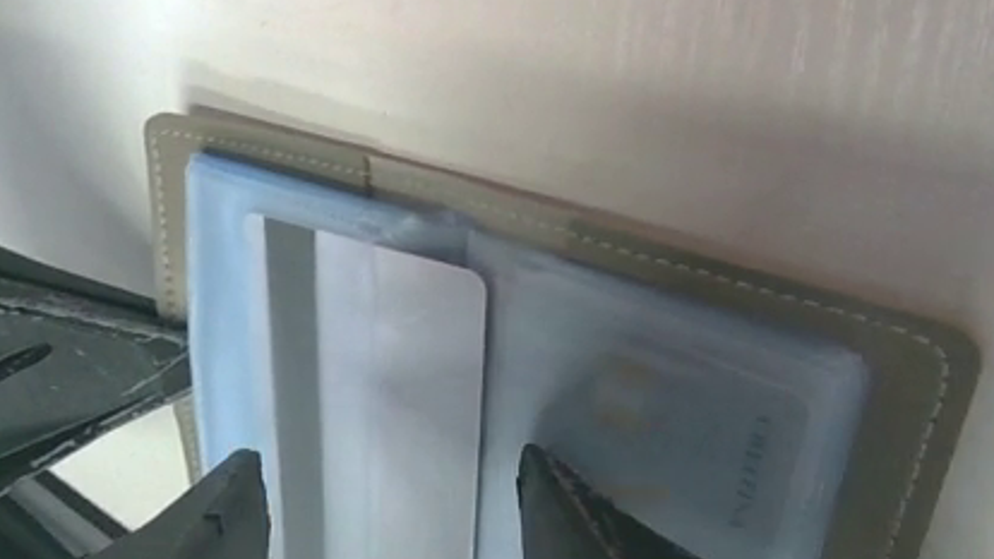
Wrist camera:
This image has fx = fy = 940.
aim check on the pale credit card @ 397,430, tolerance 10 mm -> No.
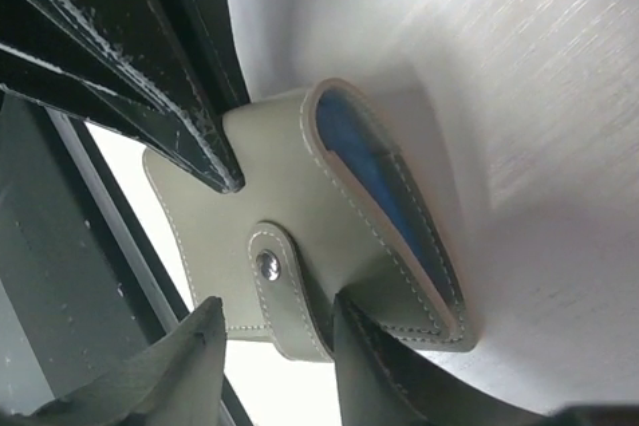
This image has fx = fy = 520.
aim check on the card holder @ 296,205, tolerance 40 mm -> Yes.
